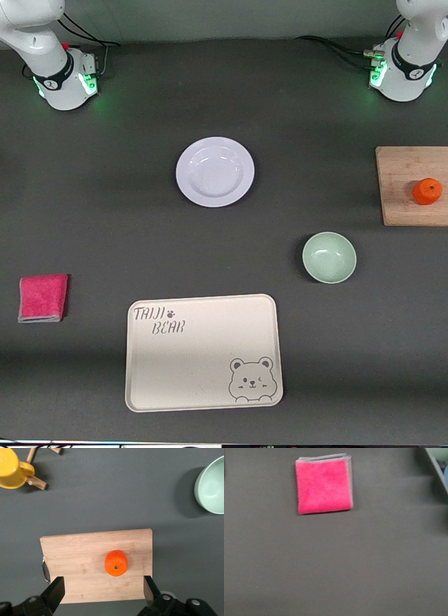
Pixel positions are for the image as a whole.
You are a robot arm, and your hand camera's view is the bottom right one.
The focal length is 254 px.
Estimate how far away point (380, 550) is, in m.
0.58
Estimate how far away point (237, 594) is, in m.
0.61
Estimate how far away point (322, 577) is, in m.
0.60
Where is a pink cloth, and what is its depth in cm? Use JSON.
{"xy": [324, 485], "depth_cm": 54.8}
